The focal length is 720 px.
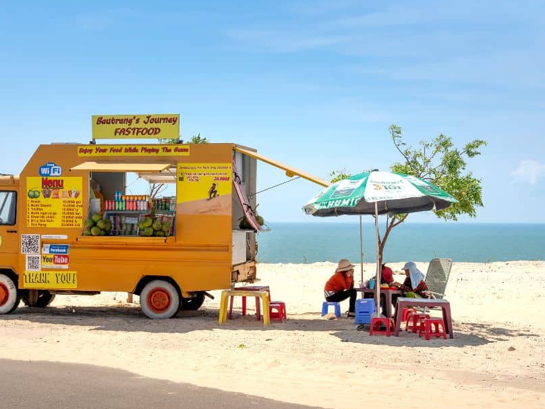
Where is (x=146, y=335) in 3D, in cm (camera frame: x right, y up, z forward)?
(-198, -205, 1113)

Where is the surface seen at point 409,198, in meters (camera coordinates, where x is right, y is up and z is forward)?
(2.13, 0.10, 11.37)

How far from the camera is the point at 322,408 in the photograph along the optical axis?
680cm

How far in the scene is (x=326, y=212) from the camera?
12.4m

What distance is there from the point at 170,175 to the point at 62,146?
7.05 ft

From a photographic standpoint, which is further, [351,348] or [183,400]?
[351,348]

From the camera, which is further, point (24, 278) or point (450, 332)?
point (24, 278)

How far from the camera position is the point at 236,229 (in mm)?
13099

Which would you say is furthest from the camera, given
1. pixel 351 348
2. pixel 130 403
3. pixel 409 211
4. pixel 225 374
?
pixel 409 211

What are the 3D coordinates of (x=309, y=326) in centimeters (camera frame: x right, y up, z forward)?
(62, -207, 1218)

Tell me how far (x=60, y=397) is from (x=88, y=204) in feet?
20.9

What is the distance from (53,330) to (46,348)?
6.11 ft

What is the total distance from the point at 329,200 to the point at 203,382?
440 centimetres

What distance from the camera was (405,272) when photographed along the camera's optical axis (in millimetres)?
12023

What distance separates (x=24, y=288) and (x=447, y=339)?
7580 mm

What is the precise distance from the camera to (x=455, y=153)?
13997mm

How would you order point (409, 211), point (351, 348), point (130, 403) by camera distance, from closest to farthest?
point (130, 403) → point (351, 348) → point (409, 211)

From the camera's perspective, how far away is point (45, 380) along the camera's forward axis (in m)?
7.69

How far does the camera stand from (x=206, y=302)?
54.5ft

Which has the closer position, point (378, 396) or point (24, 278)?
point (378, 396)

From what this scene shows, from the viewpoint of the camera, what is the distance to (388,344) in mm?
10363

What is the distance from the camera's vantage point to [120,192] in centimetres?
1319

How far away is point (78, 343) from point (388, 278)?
18.4 ft
